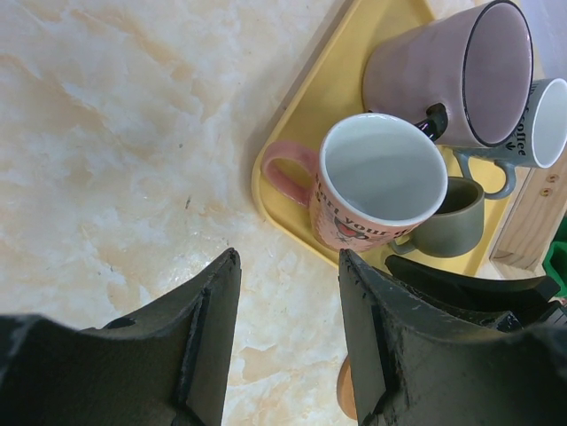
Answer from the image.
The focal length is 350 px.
Would you be wrong to say the grey cup at (452, 232) is in neither the centre nor the right of the picture? Yes.
Should the operator aim the camera further left or right to push the pink cup at (378, 170) out of the frame sooner? Left.
